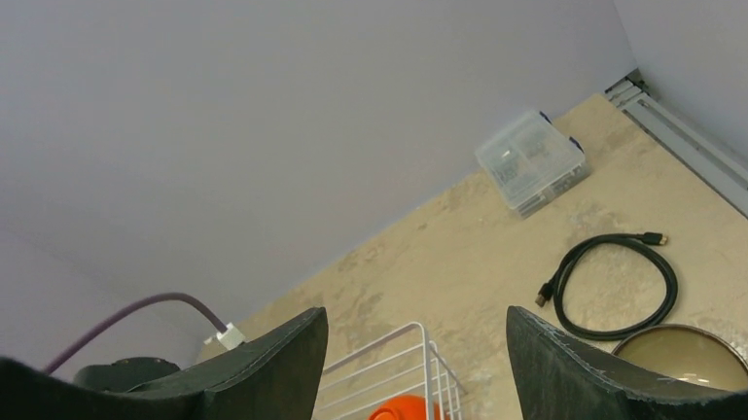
Measure the brown bowl seen at column 686, row 356 to the box seen at column 530, row 159, straight line. 15.5 inches.
Would the box seen at column 530, row 159 go between two walls 3 inches apart? No.
I'd like the distance from the camera to the brown bowl seen at column 686, row 356. 14.5 inches.
